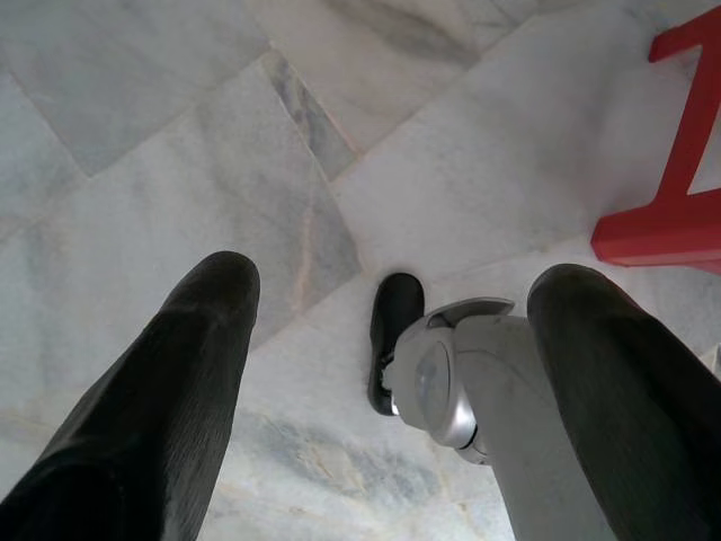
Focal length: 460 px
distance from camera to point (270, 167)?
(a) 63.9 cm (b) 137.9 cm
a
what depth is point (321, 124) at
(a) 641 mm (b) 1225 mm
a
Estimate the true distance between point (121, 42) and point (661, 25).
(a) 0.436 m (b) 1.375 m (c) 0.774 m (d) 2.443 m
c
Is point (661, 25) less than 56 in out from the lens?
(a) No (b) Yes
b
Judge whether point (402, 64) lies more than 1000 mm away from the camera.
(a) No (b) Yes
a
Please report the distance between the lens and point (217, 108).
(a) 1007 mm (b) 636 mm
b
